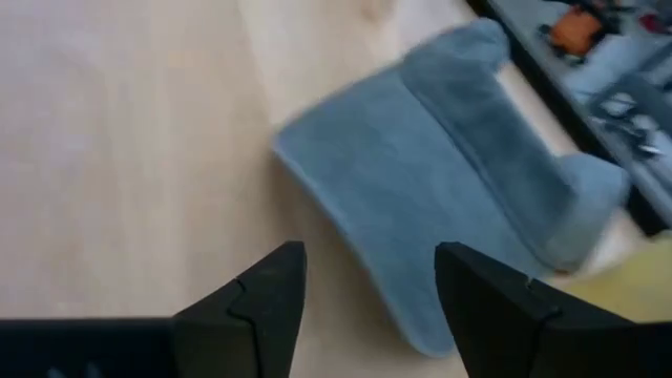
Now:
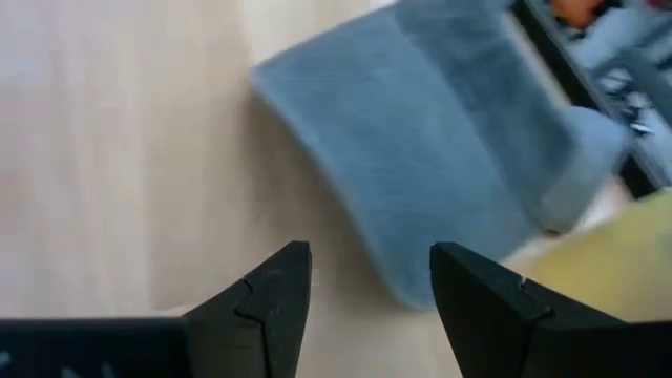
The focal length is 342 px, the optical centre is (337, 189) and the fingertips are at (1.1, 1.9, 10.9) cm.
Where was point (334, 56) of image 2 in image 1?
[346, 120]
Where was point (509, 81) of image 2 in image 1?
[510, 137]
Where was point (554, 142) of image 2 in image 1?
[556, 189]
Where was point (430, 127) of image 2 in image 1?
[436, 183]
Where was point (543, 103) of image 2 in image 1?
[542, 156]
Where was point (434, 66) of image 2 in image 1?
[436, 124]
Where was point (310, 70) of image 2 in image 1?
[322, 132]
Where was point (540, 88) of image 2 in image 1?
[539, 142]
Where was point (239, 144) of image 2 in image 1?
[262, 203]
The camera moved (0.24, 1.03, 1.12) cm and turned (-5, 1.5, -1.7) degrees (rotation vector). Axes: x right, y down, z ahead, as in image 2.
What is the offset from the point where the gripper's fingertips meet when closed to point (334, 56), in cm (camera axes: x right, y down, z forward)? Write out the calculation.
Match in image 1: (346, 120)
Lens distortion: small
Corrected for the turn = (346, 120) rotated by (5, -1.5, 1.7) degrees = (340, 89)
Parallax in y = 89 - 56 = 33 px
Pixels from centre = 89 - 189 = -100 px
Depth = (focal length * move down - pixels from centre * move ahead) / parallax = (342 * 1.03 - (-100) * 1.12) / 33 = (352.26 - (-112)) / 33 = 464.26 / 33 = 14.1 cm
Right of the camera = (x - centre x) * depth / focal length = (334 - 337) * 14.1 / 342 = -0.1 cm
Down from the camera = (y - centre y) * depth / focal length = (56 - 189) * 14.1 / 342 = -5.5 cm
From the fingertips = (right, down, depth) - fingertips = (-0.1, -5.5, 14.1) - (1.1, 1.9, 10.9) = (-1.2, -7.4, 3.2) cm
Between the fingers? no
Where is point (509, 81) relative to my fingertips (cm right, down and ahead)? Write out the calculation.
Match in image 1: (510, 137)
Lens distortion: small
Corrected for the turn = (510, 137) rotated by (5, -1.5, 1.7) degrees = (504, 112)
Parallax in y = 112 - 81 = 31 px
Pixels from centre = 112 - 189 = -77 px
Depth = (focal length * move down - pixels from centre * move ahead) / parallax = (342 * 1.03 - (-77) * 1.12) / 31 = (352.26 - (-86.24)) / 31 = 438.5 / 31 = 14.1 cm
Right of the camera = (x - centre x) * depth / focal length = (509 - 337) * 14.1 / 342 = 7.1 cm
Down from the camera = (y - centre y) * depth / focal length = (81 - 189) * 14.1 / 342 = -4.5 cm
From the fingertips = (right, down, depth) - fingertips = (7.1, -4.5, 14.1) - (1.1, 1.9, 10.9) = (6.0, -6.4, 3.2) cm
Between the fingers? no
